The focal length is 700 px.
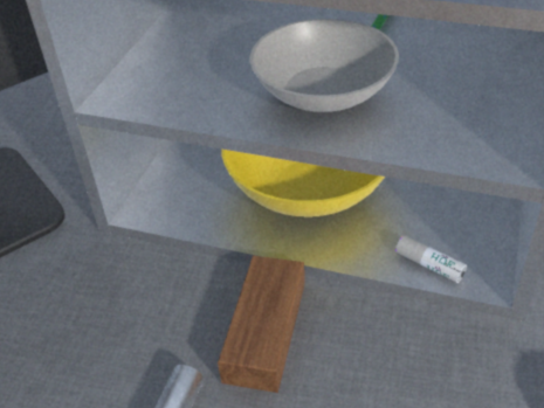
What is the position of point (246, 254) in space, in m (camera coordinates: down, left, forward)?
(0.049, 0.025, 0.681)

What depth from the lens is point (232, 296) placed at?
659 mm

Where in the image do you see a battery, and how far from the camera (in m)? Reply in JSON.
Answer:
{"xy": [431, 258], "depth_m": 0.640}

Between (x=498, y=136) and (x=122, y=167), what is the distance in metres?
0.376

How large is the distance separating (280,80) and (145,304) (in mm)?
244

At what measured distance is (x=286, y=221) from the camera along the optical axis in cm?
70.9

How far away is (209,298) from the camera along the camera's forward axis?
0.658m

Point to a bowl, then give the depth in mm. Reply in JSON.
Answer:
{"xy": [324, 63], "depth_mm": 648}

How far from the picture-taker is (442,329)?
0.618m

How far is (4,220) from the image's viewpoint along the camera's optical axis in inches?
29.05

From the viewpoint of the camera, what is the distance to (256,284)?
2.047ft

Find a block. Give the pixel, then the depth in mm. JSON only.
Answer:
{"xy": [262, 324], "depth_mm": 591}

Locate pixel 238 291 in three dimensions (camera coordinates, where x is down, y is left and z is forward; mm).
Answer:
(83, 32, 663)

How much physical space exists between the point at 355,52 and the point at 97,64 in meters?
0.238

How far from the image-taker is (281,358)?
1.888 ft

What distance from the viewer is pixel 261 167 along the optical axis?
756 millimetres
